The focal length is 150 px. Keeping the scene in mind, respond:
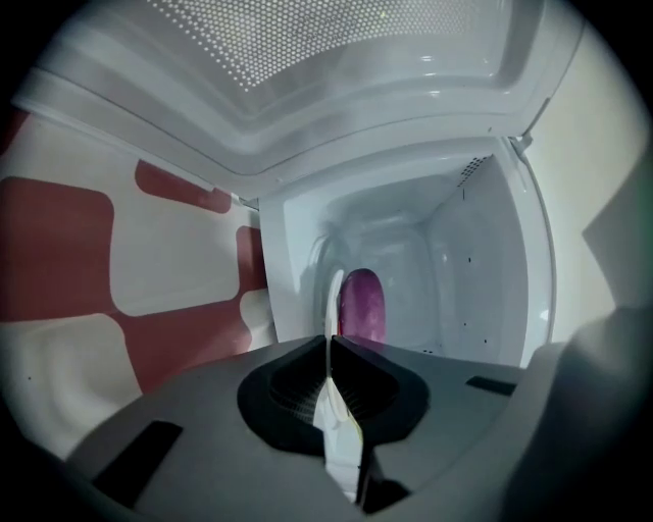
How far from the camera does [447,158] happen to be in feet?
0.277

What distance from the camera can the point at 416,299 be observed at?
0.310m

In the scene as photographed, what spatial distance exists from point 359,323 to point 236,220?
16.1 centimetres

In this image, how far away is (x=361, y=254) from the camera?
0.352 m

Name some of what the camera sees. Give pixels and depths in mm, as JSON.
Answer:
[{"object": "eggplant", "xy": [362, 304], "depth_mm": 151}]

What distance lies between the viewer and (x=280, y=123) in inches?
2.72

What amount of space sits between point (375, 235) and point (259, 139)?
0.999 ft

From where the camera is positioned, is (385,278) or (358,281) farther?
(385,278)

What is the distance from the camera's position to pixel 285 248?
131 mm

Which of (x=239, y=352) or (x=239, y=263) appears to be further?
(x=239, y=263)

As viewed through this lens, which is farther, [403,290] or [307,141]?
[403,290]

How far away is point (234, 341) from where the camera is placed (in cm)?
10.6

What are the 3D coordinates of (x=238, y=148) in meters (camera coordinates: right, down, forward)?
(-0.055, -0.070, 0.076)

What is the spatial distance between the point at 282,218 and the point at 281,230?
1.1 centimetres

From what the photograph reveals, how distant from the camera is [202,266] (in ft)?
0.320

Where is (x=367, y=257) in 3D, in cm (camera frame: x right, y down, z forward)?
(9.4, -0.6, 34.8)

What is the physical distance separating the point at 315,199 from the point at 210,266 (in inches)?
4.27

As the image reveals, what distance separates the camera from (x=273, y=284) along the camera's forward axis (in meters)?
0.134
